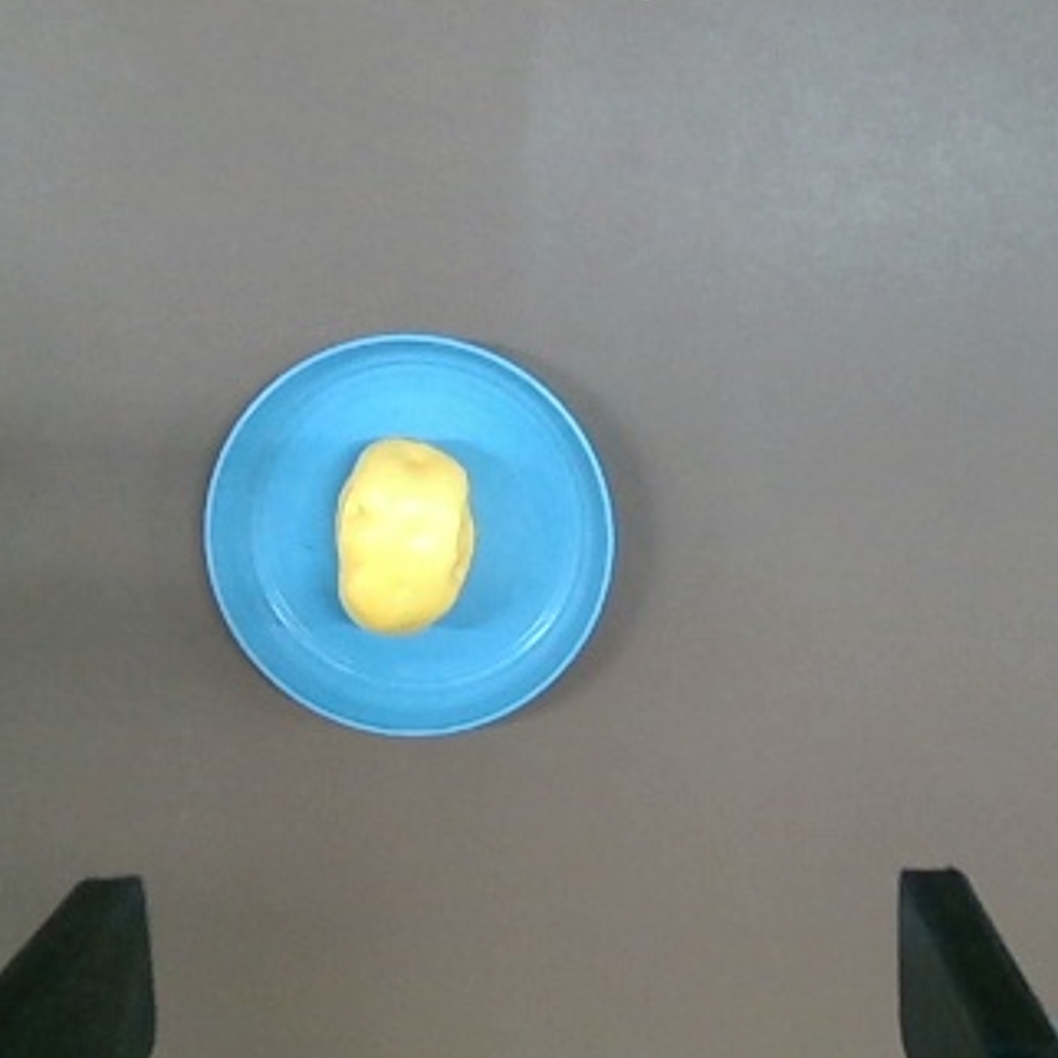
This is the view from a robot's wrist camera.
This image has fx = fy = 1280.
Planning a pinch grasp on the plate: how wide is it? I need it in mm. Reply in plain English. It measures about 199 mm.
